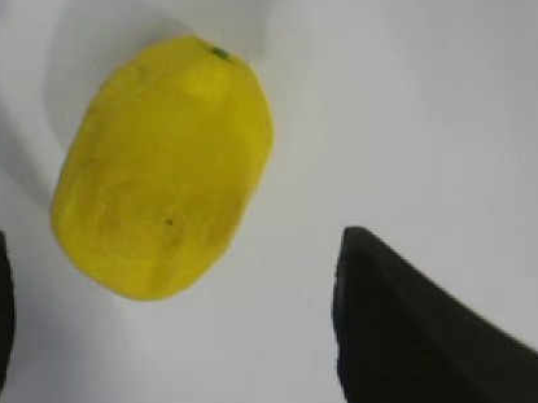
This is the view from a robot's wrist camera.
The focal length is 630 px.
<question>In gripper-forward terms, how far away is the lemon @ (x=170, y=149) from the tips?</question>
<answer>28 mm</answer>
